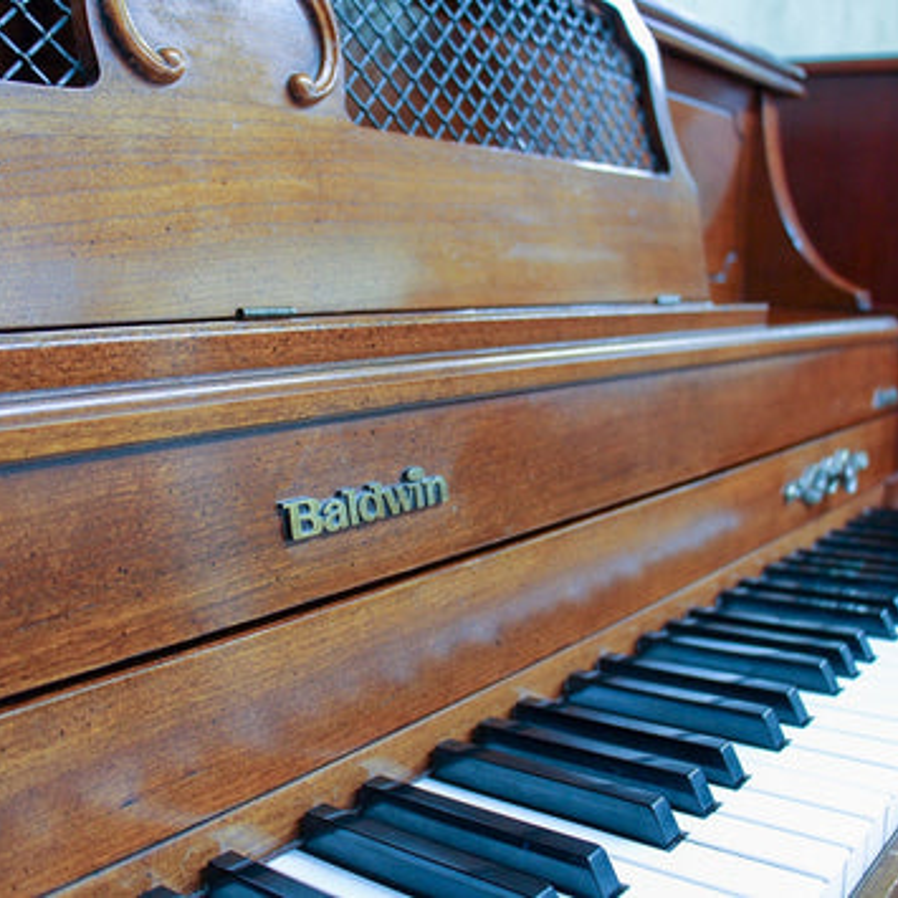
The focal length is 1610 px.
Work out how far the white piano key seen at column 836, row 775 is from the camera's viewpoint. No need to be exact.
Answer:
0.51 metres
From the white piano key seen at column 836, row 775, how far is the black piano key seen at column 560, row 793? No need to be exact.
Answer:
0.09 metres
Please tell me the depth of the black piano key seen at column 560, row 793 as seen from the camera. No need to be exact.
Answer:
0.49 metres
